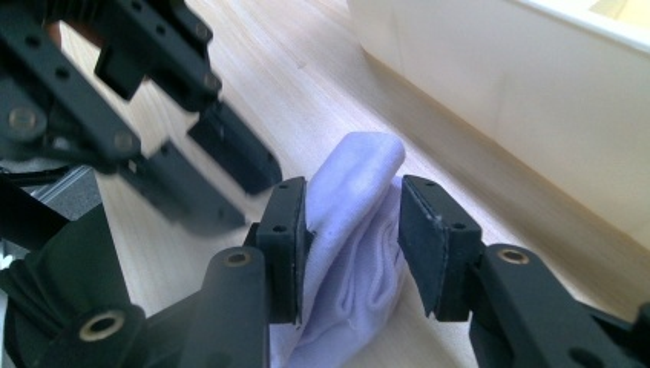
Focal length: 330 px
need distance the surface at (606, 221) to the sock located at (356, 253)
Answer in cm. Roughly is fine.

9 centimetres

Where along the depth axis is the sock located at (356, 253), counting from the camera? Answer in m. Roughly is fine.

0.10 metres

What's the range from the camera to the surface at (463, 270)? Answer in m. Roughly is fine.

0.07 metres

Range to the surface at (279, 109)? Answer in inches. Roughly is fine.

8 inches

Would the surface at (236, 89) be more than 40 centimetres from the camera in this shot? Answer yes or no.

no

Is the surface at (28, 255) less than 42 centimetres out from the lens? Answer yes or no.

yes

